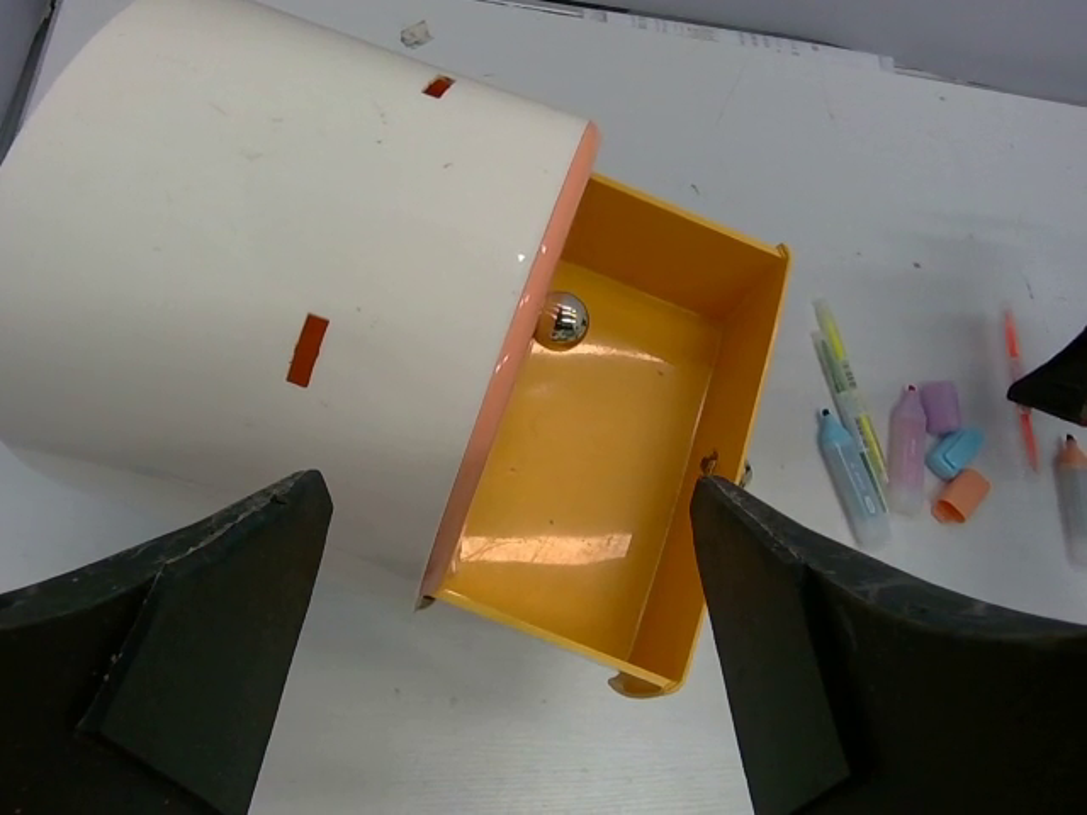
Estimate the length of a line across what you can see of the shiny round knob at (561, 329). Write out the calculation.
Physical size: about 2.2 cm
Opposite edges: (554, 349), (574, 296)
Size in the image = sqrt((574 - 554)^2 + (349 - 296)^2) = 57 px
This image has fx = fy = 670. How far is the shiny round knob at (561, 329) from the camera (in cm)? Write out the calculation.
Distance from the camera = focal length * physical size / size in the image = 670 * 2.2 / 57 = 25.9 cm
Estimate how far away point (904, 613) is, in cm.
7.1
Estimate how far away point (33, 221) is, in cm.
19.9
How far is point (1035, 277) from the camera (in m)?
0.591
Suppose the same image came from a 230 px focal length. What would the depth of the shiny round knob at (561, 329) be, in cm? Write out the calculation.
Distance from the camera = focal length * physical size / size in the image = 230 * 2.2 / 57 = 8.9 cm
